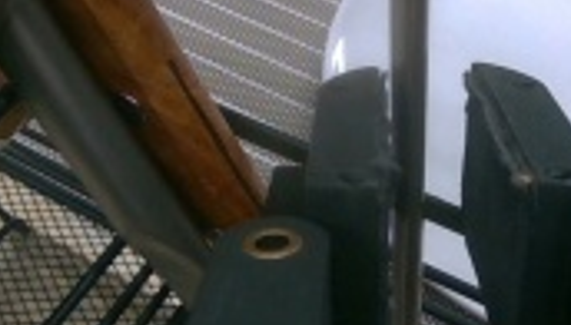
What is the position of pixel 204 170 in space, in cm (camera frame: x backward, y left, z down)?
(-11.0, 1.2, 0.1)

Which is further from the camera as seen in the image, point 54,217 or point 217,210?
point 54,217

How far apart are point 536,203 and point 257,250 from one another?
2.9 cm

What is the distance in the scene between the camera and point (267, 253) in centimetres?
7.1

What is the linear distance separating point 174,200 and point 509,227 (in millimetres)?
52

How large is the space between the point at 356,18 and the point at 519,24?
6.6 cm

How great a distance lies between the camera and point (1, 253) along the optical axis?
25.6cm

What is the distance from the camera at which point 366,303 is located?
0.261ft

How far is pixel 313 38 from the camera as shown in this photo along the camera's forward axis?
0.943 ft

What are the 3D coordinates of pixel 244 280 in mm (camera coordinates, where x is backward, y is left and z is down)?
(-67, 4, 10)

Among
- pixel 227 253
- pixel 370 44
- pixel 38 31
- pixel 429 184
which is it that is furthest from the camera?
pixel 370 44

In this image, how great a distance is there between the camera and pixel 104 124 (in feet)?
0.336

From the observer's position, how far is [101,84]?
0.102m

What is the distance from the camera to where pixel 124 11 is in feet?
0.320

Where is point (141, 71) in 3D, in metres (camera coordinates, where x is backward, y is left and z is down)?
(-0.101, 0.020, -0.013)

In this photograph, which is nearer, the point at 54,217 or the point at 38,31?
the point at 38,31

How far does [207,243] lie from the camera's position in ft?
0.341

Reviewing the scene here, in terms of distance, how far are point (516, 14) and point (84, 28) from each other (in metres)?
0.221

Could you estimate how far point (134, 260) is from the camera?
0.817 feet

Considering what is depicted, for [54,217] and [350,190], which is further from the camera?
[54,217]

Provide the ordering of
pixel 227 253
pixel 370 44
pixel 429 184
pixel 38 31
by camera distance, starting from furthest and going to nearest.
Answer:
pixel 370 44 → pixel 429 184 → pixel 38 31 → pixel 227 253

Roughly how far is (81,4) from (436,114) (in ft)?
0.604

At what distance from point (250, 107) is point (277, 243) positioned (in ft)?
0.664
